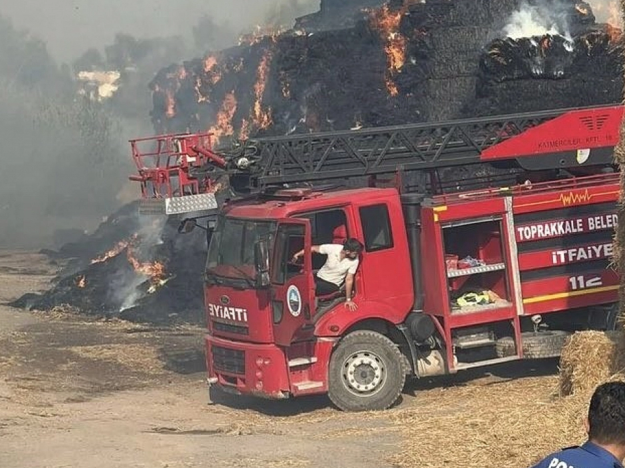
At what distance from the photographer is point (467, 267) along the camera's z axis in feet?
51.4

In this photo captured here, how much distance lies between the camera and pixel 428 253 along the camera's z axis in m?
15.4

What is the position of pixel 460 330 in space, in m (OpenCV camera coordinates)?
(1.93, 1.26, 15.70)

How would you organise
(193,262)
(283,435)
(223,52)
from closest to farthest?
1. (283,435)
2. (193,262)
3. (223,52)

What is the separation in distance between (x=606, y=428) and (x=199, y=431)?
371 inches

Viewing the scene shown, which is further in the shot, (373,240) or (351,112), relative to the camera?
(351,112)

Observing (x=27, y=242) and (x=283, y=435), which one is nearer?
(x=283, y=435)

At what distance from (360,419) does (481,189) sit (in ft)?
13.7

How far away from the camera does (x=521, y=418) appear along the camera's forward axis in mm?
12462

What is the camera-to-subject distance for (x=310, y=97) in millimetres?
34094

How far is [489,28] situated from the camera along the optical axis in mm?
31253

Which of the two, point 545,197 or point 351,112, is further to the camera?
point 351,112

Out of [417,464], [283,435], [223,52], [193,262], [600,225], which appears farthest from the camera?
[223,52]

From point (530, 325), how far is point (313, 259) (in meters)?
3.27

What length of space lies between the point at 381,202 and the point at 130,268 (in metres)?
15.3

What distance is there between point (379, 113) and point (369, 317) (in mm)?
16858

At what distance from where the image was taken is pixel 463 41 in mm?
31362

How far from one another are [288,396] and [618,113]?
6.33 metres

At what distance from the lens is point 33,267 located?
127 ft

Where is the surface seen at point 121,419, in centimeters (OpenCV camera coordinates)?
(-242, 235, 1532)

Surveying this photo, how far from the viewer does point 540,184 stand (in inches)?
640

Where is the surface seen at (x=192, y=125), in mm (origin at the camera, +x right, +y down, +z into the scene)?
(-4964, -4504, 50091)

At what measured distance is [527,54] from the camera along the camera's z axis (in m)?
28.3
